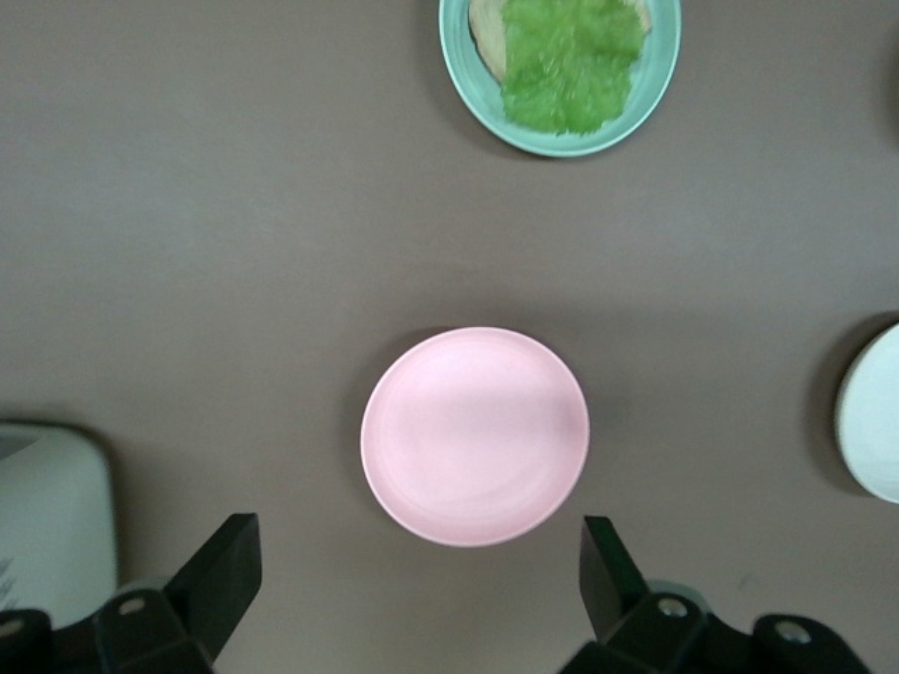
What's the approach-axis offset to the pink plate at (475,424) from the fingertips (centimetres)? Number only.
32.0
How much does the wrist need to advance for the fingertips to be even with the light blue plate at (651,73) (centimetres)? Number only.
30.6
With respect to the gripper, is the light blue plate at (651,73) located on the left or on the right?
right
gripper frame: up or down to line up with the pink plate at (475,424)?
down
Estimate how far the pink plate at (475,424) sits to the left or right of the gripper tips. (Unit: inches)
1.1 to the right
